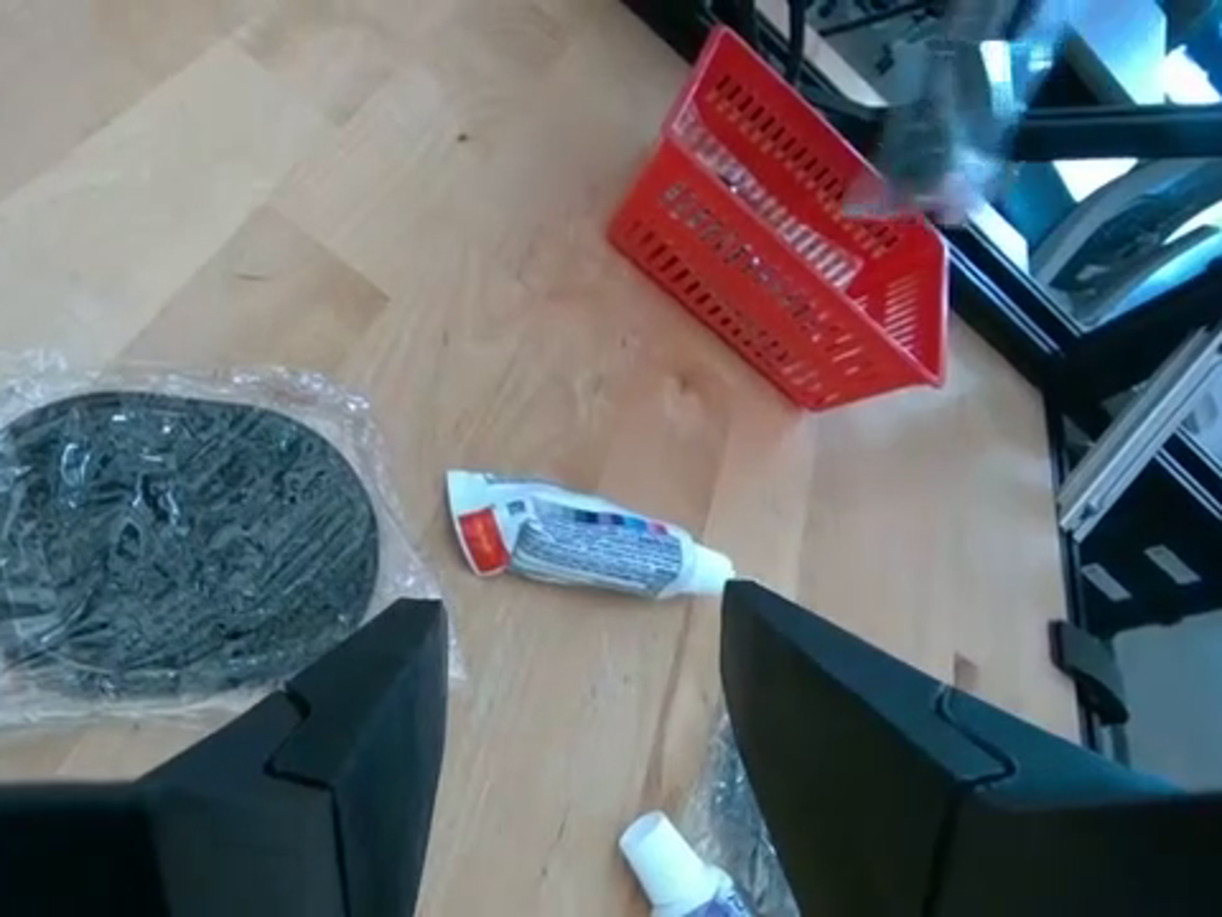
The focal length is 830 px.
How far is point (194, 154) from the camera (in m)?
0.252
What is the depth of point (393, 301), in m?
0.269
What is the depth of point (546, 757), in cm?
22.9
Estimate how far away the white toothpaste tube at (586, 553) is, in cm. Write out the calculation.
Actual span ≈ 2.7 cm
Edge pixels: (582, 585), (594, 497)
Span in pixels = √((594 - 582)² + (585 - 497)²) = 89 px
Distance = focal length · actual span / span in pixels = 830 · 2.7 / 89 = 25.2 cm
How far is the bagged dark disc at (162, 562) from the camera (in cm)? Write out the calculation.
Actual span ≈ 7.3 cm
Edge pixels: (162, 396), (162, 694)
Span in pixels = 694 - 396 = 298 px
Distance = focal length · actual span / span in pixels = 830 · 7.3 / 298 = 20.3 cm
